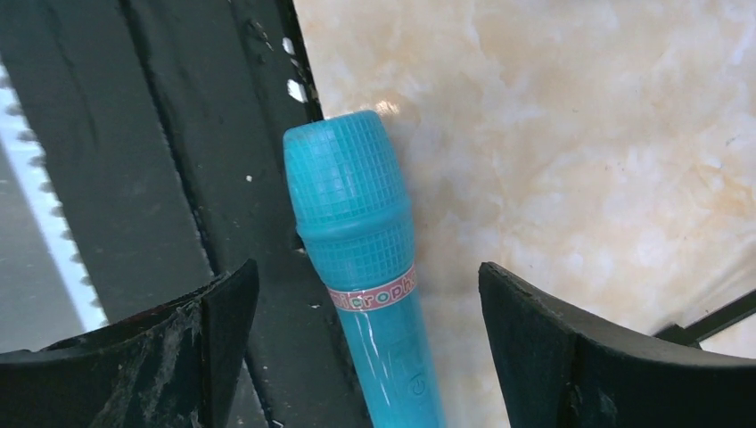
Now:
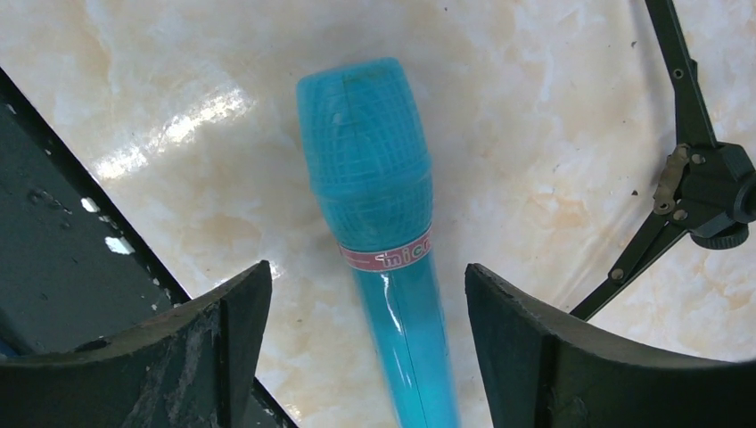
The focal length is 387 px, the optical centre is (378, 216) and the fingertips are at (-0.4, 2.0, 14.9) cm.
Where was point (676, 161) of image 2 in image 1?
out of view
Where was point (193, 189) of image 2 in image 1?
[376, 57]
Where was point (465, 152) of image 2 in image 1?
[638, 98]
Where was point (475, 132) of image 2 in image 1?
[653, 78]
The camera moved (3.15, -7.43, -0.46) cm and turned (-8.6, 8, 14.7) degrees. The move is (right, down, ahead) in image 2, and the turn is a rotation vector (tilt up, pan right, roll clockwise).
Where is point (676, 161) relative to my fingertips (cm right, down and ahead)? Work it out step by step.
Same point in image 1: out of view, so can't triangulate
Depth ≈ 18.8 cm
Right of the camera ≈ 14.7 cm
Down from the camera ≈ -2.7 cm
Offset = (right, down, depth) - fingertips = (14.7, -2.7, 18.8) - (-0.4, 2.0, 14.9) = (15.1, -4.7, 3.9) cm
Is that point where the fingertips would close? no
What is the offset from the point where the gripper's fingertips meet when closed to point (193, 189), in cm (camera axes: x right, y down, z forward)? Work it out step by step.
Same point in image 1: (376, 57)
Lens distortion: small
Without the rotation = (376, 57) rotated by (8.6, -8, -14.7) degrees = (267, -5)
Shift in y = -5 - 189 = -194 px
Pixels from centre = -5 - 216 = -221 px
Depth = (focal length · move down - pixels from centre · move ahead) / shift = (387 · (-7.43) - (-221) · (-0.46)) / (-194) = (-2875.41 - 101.66) / (-194) = -2977.07 / (-194) = 15.3 cm
Right of the camera = (x - centre x) · depth / focal length = (193 - 378) · 15.3 / 387 = -7.3 cm
Down from the camera = (y - centre y) · depth / focal length = (189 - 216) · 15.3 / 387 = -1.1 cm
Offset = (right, down, depth) - fingertips = (-7.3, -1.1, 15.3) - (-0.4, 2.0, 14.9) = (-6.9, -3.1, 0.4) cm
Is that point where the fingertips would close? no
